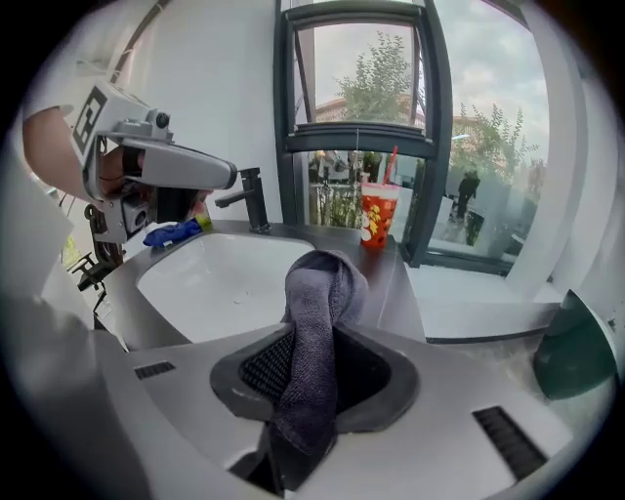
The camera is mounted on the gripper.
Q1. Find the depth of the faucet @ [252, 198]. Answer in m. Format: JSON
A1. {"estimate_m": 0.378}

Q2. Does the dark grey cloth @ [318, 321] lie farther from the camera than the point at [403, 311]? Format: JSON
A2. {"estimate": false}

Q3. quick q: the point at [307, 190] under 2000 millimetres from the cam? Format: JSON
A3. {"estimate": true}

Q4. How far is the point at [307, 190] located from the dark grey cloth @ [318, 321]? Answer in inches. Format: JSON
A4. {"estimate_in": 37.4}

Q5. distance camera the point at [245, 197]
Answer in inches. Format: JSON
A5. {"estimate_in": 13.6}

